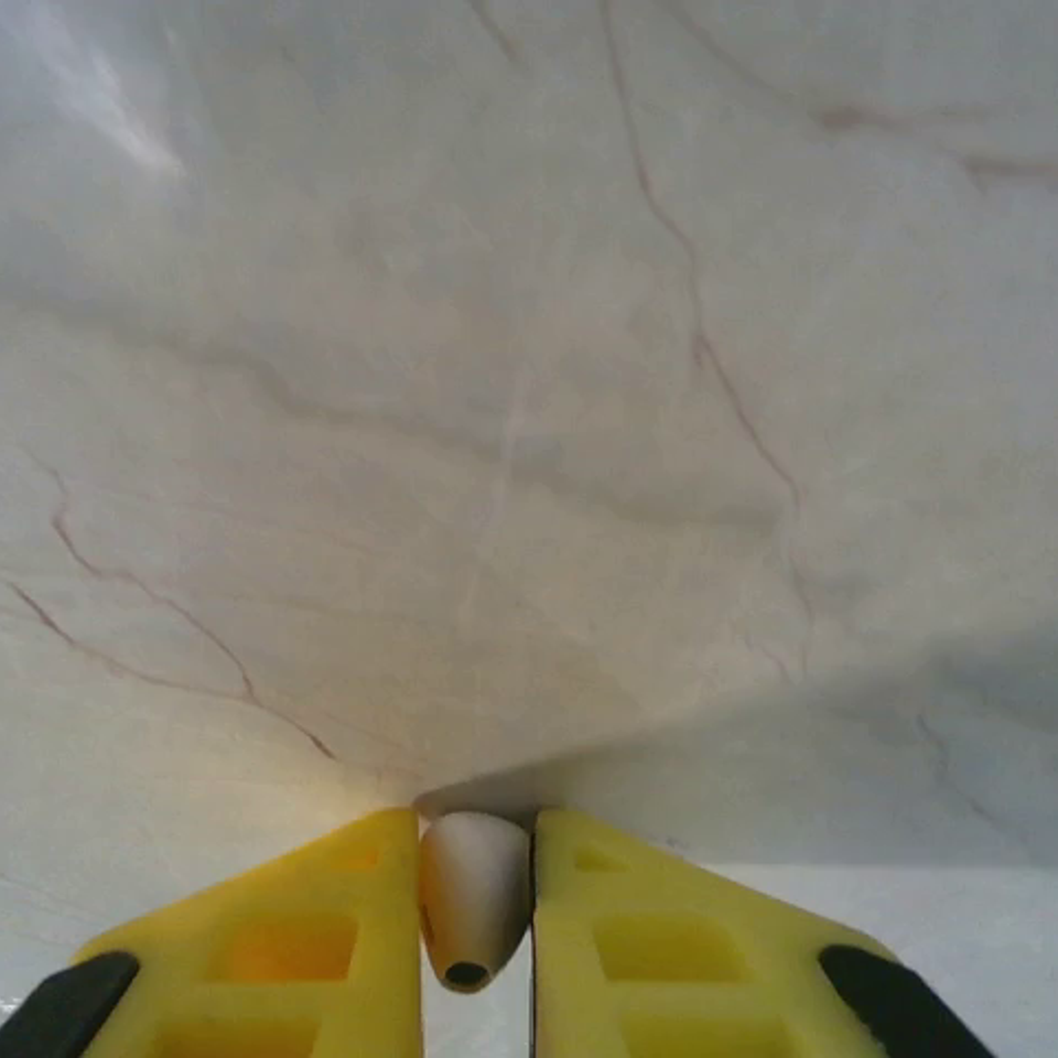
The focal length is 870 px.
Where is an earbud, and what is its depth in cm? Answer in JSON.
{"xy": [472, 893], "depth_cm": 8.0}
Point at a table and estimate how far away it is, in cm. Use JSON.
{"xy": [430, 331], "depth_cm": 5.2}
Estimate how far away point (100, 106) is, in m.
0.043
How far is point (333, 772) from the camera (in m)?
0.087
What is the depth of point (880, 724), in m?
0.078
